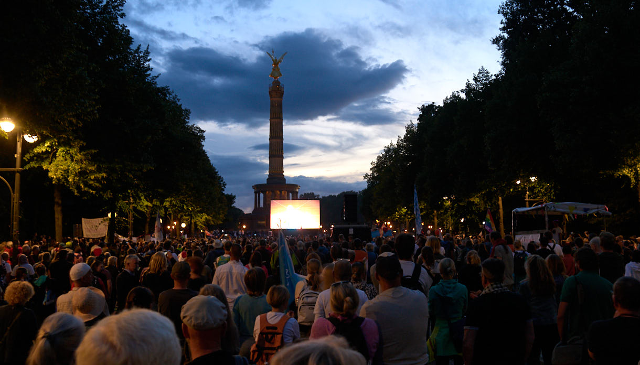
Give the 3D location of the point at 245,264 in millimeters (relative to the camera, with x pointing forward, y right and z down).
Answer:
(13969, -1766, 1941)

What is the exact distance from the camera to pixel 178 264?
6.69 meters

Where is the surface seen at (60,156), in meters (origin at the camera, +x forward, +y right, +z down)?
(24.59, -10.87, -1.09)

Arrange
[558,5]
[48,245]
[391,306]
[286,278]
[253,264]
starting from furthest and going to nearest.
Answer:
[558,5] → [48,245] → [253,264] → [286,278] → [391,306]

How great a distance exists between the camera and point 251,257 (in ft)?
30.5

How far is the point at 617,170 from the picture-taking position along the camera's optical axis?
79.9 feet

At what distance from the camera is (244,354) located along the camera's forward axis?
5.88 m

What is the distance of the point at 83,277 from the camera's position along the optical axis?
23.9 ft

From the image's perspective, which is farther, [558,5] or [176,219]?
[176,219]

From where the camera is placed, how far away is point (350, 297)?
4656mm

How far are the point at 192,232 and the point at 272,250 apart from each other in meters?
59.8

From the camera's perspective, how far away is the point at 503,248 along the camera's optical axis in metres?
10.8

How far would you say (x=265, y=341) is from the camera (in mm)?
5195

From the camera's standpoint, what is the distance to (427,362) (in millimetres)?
5211

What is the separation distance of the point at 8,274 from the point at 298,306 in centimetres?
845

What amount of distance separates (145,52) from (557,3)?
25060 mm

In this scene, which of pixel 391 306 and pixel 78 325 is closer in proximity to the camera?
pixel 78 325

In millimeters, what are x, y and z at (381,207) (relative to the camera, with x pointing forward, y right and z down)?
(78312, 8151, 3324)

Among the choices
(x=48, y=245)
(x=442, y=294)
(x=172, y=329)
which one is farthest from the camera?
(x=48, y=245)

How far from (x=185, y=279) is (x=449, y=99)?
48.4m

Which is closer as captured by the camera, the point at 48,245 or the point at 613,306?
the point at 613,306

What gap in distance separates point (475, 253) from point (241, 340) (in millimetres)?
4912

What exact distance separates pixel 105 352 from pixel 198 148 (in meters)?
37.4
